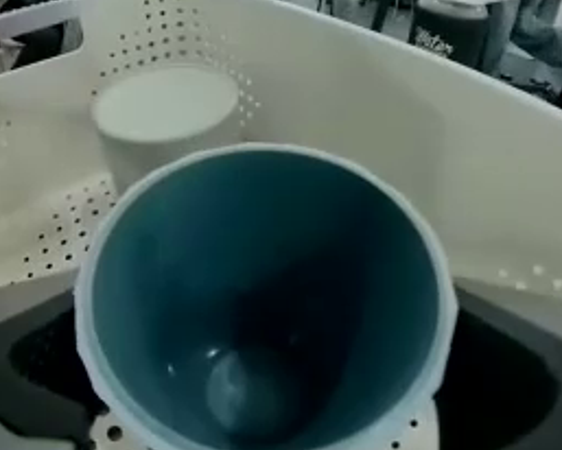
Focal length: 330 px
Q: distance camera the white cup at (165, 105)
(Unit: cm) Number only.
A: 15.7
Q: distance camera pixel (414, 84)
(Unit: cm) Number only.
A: 11.6
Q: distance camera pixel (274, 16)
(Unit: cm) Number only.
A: 15.1
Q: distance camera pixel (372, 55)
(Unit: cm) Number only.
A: 12.3
